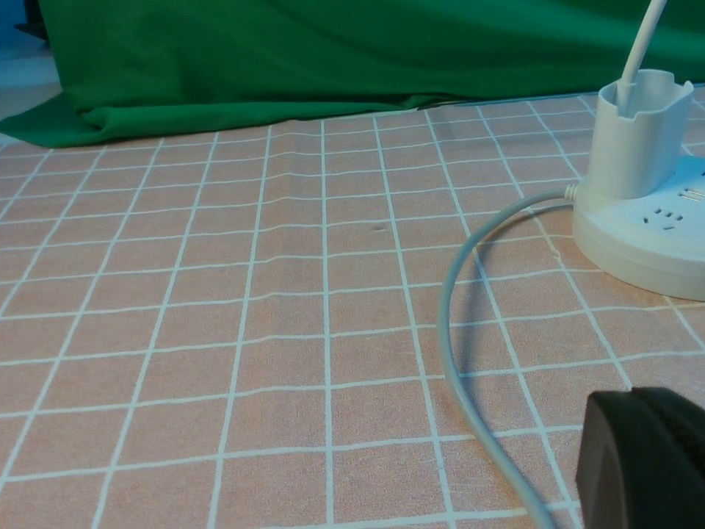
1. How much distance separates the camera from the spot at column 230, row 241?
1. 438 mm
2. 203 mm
1.
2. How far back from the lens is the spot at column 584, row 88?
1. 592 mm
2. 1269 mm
1.
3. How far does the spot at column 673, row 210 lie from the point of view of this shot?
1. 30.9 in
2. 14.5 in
2.
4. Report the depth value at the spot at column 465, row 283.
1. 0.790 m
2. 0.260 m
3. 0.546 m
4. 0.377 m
4.
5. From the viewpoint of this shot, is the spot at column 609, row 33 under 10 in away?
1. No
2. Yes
1.
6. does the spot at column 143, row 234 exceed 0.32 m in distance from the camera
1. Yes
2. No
1.
